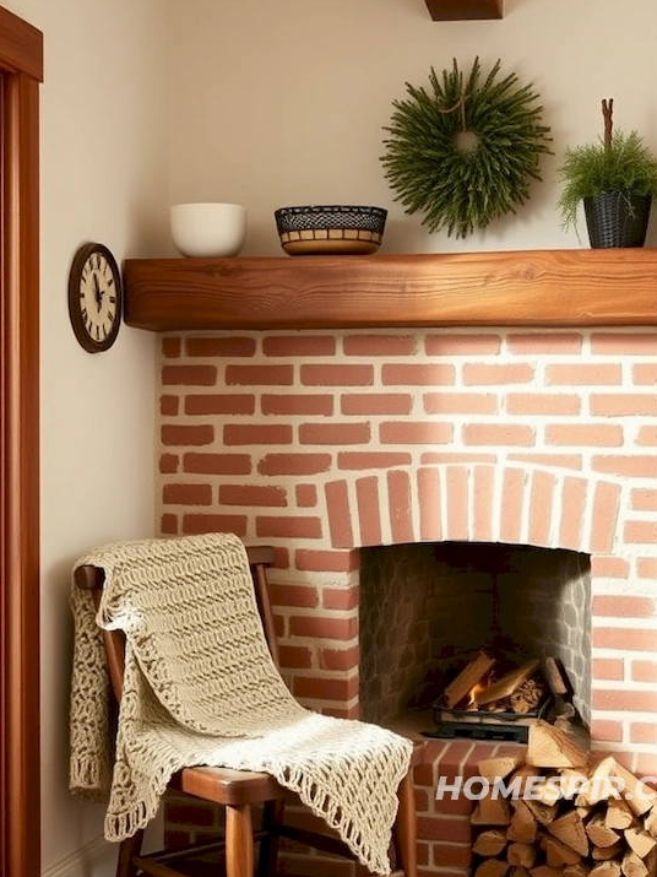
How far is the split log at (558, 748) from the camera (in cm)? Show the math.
Opposite edges: (526, 756), (589, 756)
Actual size ≈ 15.1 cm
Apparent size = 589 − 526 = 63 px
Focal length ≈ 1320 px
Distance from the camera = focal length × actual size / apparent size = 1320 × 15.1 / 63 = 316.4 cm
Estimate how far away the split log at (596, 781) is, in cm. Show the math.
Opposite edges: (612, 756), (575, 805)
Actual size ≈ 14.1 cm
Apparent size = √((612 − 575)² + (805 − 756)²) = 61 px
Distance from the camera = focal length × actual size / apparent size = 1320 × 14.1 / 61 = 305.1 cm
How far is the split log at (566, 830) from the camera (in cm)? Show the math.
Opposite edges: (561, 815), (586, 857)
Actual size ≈ 11.2 cm
Apparent size = √((586 − 561)² + (857 − 815)²) = 49 px
Distance from the camera = focal length × actual size / apparent size = 1320 × 11.2 / 49 = 301.7 cm
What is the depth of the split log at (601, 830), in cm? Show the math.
Opposite edges: (588, 821), (612, 846)
Actual size ≈ 8.0 cm
Apparent size = √((612 − 588)² + (846 − 821)²) = 35 px
Distance from the camera = focal length × actual size / apparent size = 1320 × 8.0 / 35 = 301.7 cm
